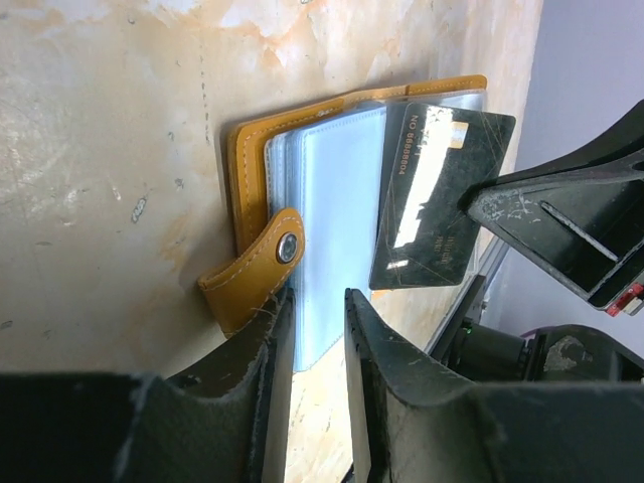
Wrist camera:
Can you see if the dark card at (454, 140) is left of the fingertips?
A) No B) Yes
A
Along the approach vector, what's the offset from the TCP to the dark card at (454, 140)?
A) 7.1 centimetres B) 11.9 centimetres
A
